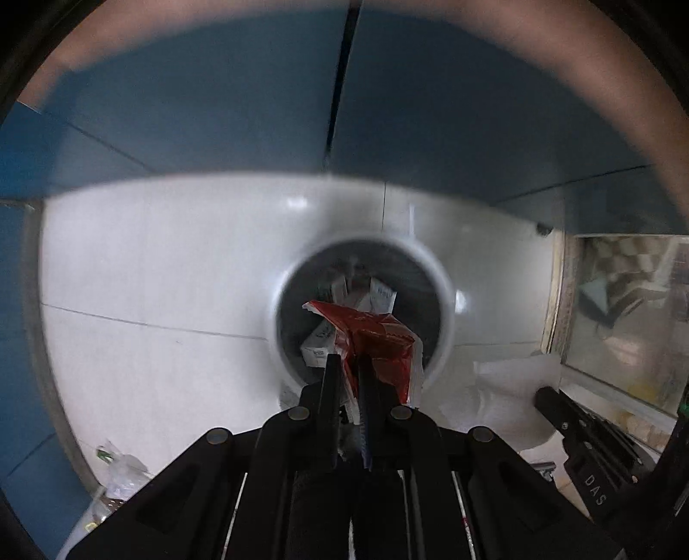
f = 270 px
Q: camera to the round white trash bin at (443, 301) longer than camera to the spot at (203, 403)? Yes or no?
A: No.
Q: camera to the white tiled floor at (150, 280) longer than camera to the blue wall at (215, 107)? Yes or no?
A: Yes.
Q: camera to the spot at (197, 272) longer than camera to the spot at (278, 335)? Yes or no?
A: Yes.
Q: camera to the spot at (420, 423) longer than camera to the spot at (252, 142)? Yes or no?
A: No.
Q: camera to the spot at (273, 101) longer than camera to the spot at (327, 192)? Yes or no?
A: No.
Q: Checking: how far is the blue wall at (215, 107) from the white tiled floor at (150, 280)? Round it.
A: 49 cm.
Q: What's the distance between the round white trash bin at (443, 301) and the spot at (252, 142)? Round it.
A: 35 cm.
